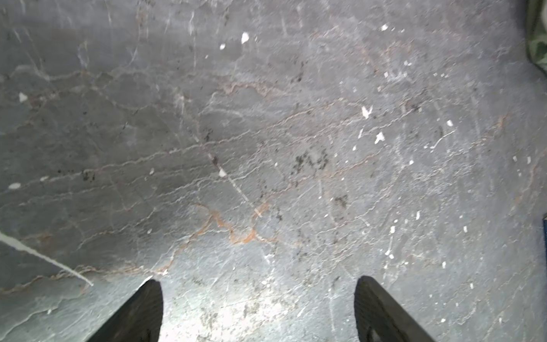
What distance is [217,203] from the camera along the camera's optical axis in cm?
14.3

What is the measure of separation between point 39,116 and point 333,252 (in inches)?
7.08

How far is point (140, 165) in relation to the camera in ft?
0.403

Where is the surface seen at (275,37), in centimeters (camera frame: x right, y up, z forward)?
(0.1, 8.1, 16.2)

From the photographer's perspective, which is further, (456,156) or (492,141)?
(492,141)

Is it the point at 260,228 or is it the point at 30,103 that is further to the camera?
the point at 260,228

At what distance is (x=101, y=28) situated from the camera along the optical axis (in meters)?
0.113

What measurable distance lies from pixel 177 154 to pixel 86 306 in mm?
74

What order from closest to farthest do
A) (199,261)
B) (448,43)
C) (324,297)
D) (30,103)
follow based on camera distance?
(30,103), (199,261), (324,297), (448,43)

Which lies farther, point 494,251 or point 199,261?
point 494,251

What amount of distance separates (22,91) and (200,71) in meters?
0.077

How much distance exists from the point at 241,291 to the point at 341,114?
130 millimetres

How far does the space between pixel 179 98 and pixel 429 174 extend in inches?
9.02

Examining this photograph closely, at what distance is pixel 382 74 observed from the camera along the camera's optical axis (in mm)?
217

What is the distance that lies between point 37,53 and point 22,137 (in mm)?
34

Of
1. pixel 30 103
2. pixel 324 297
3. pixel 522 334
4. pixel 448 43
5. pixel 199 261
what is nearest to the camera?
pixel 30 103

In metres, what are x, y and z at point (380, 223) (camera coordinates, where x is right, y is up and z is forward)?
(0.084, -0.038, 0.212)

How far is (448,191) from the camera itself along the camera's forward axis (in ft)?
0.872

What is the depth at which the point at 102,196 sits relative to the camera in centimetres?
11.5

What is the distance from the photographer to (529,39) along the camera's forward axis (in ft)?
1.253

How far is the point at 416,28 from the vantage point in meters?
0.243

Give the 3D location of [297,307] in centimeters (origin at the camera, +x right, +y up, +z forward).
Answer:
(1.5, -8.1, 17.0)

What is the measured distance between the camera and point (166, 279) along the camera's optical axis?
0.424 ft
